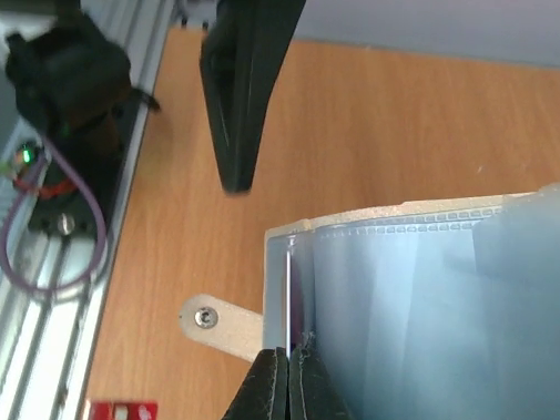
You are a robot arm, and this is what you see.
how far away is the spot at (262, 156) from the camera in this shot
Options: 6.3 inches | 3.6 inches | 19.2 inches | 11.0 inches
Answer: 19.2 inches
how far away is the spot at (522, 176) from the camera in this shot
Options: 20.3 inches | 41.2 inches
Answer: 20.3 inches
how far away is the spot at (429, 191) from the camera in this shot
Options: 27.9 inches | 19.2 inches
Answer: 19.2 inches
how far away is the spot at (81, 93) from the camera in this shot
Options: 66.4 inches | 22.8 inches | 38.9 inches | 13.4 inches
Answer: 13.4 inches
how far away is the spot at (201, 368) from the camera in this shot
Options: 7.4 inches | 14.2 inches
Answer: 14.2 inches
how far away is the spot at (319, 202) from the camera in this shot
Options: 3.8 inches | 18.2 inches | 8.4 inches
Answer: 18.2 inches
